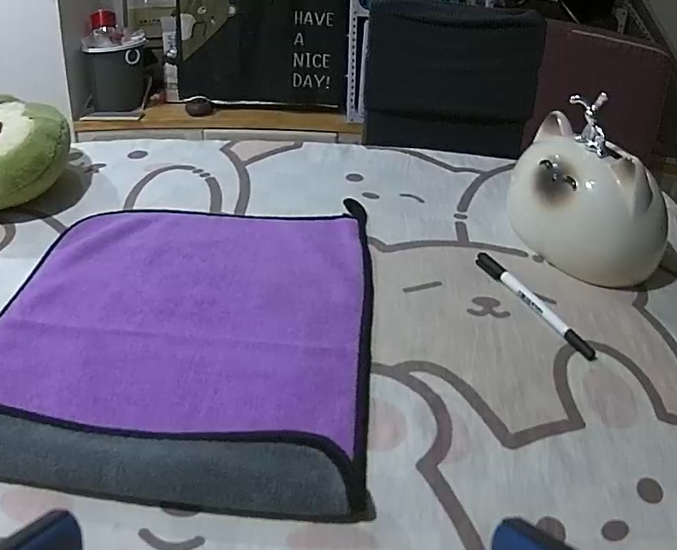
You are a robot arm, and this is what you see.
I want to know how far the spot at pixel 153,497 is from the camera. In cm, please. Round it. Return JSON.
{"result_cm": 33}
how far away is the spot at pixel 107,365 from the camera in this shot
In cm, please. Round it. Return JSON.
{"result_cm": 42}
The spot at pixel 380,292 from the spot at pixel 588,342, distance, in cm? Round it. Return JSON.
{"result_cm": 18}
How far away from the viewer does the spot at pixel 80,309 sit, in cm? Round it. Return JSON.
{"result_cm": 48}
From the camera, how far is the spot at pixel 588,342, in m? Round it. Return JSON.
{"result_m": 0.49}
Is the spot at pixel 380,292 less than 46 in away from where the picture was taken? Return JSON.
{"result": true}
